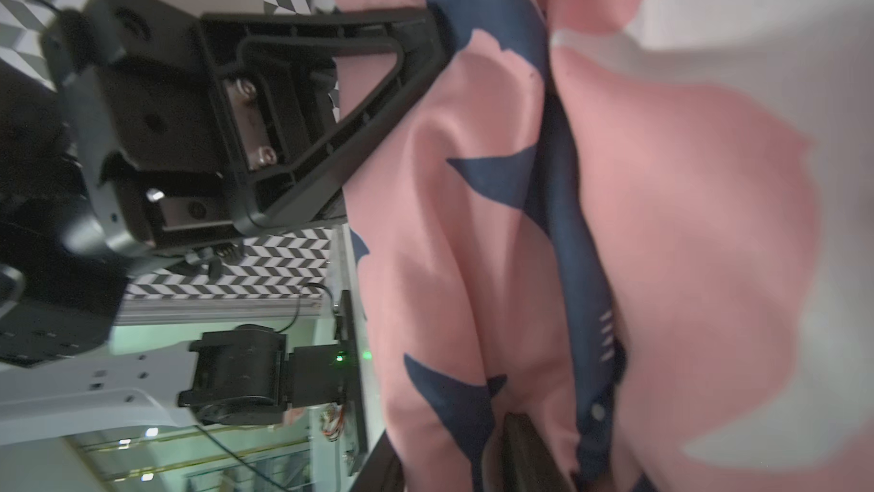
Operator: How far is the shorts at pixel (676, 193) from where the fingertips are? Give it in mm. A rough figure will do. Tell me briefly.
Robot: Looks like 80 millimetres.
